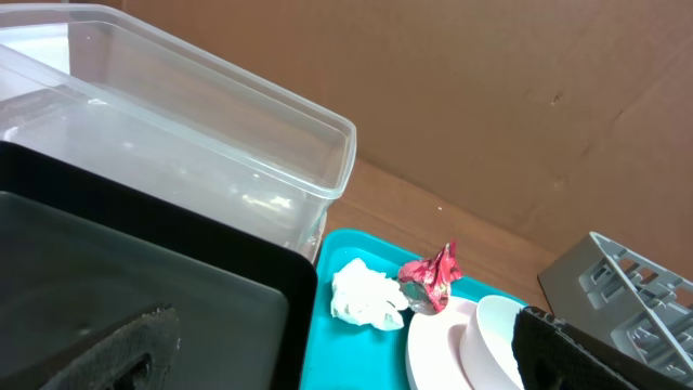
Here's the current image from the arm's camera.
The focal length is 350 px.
Viewed through the wrist-mounted camera, the white bowl at (x=487, y=358) is displaced vertically from the gripper's boresight by 16.6 cm down.
Relative to the gripper, the black tray at (x=100, y=250) is on the left.
The gap from the gripper tips to the pale plate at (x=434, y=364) is around 25.0 cm.
